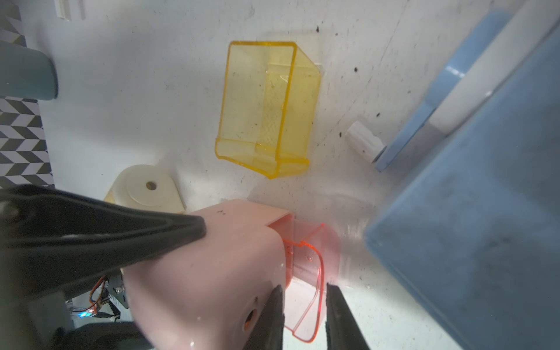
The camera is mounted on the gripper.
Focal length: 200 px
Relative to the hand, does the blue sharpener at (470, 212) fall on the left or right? Right
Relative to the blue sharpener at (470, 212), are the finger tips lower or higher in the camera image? Lower
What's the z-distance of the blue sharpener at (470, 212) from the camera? Around 2.0 in
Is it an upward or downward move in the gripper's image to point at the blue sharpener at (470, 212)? Up
